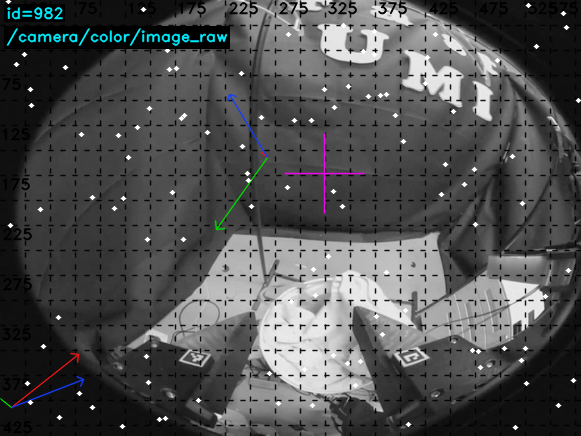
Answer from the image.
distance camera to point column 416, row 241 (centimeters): 123
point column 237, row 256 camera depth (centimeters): 129
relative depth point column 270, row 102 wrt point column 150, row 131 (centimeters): 18
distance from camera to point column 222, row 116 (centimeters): 78
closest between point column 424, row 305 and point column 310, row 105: point column 310, row 105
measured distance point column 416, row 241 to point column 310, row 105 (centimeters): 126
